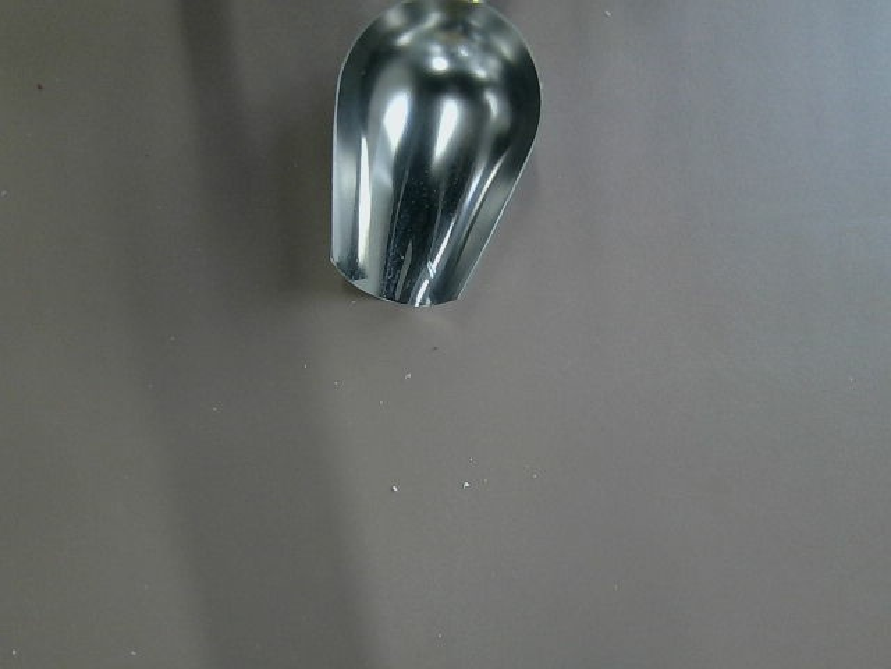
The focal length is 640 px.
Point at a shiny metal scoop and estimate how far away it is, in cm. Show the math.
Location: (435, 155)
Opposite edges: (333, 149), (529, 155)
Apparent span = √((529 − 333)² + (155 − 149)²) = 196 px
True span ≈ 9.5 cm
Distance from the camera = focal length × true span / apparent span = 640 × 9.5 / 196 = 31.0 cm
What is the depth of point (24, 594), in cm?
35.2
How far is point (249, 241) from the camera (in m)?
0.341
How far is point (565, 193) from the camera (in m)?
0.343
